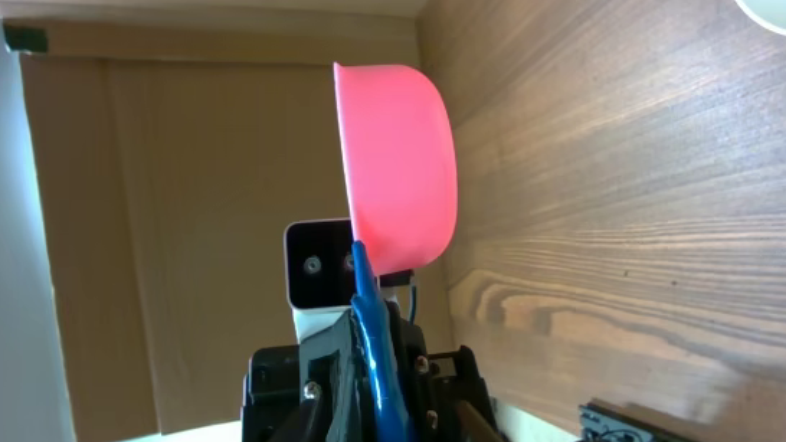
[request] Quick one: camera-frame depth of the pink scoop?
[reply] 13.2 centimeters
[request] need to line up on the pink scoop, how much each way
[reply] right by 0.3 centimeters / up by 4.6 centimeters
